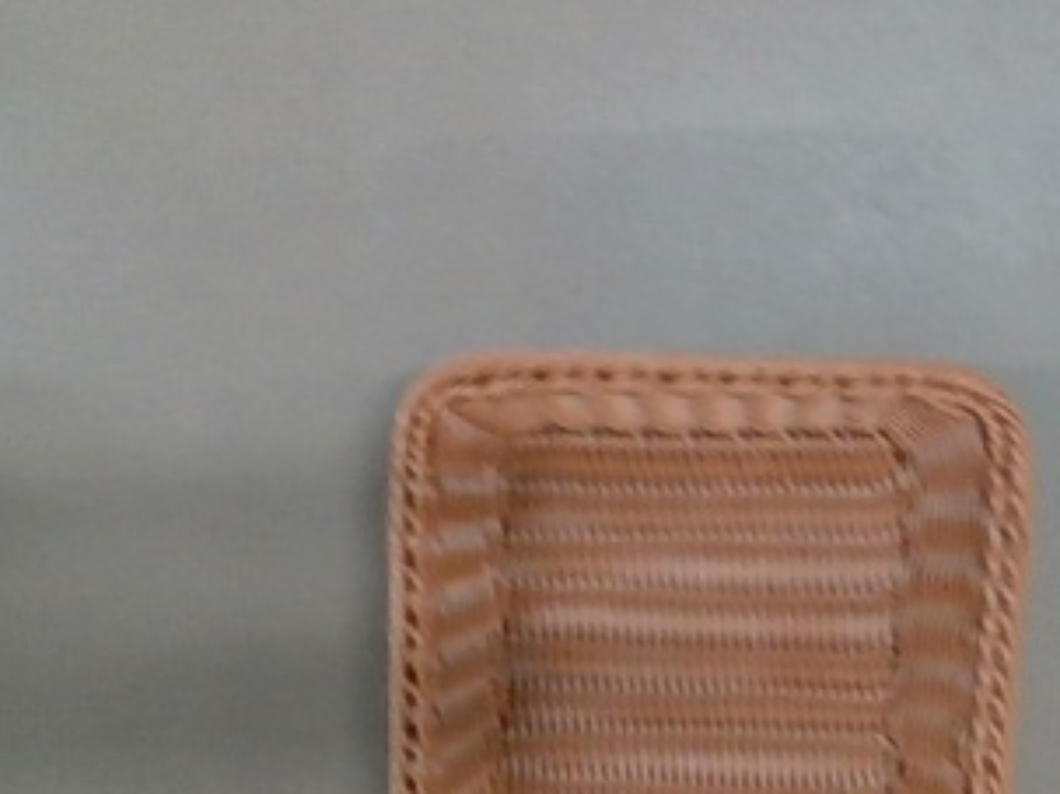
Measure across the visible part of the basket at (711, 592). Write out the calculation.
Physical size ≈ 24.1 cm
Edges: (398, 765), (1006, 778)
Apparent size = √((1006 − 398)² + (778 − 765)²) = 608 px
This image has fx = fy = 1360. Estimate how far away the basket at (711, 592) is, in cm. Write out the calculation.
Distance = focal length × physical size / apparent size = 1360 × 24.1 / 608 = 53.9 cm
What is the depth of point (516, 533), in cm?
58.2
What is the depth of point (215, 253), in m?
0.571
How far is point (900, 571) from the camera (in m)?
0.583
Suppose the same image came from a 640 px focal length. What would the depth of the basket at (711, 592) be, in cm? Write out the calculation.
Distance = focal length × physical size / apparent size = 640 × 24.1 / 608 = 25.4 cm
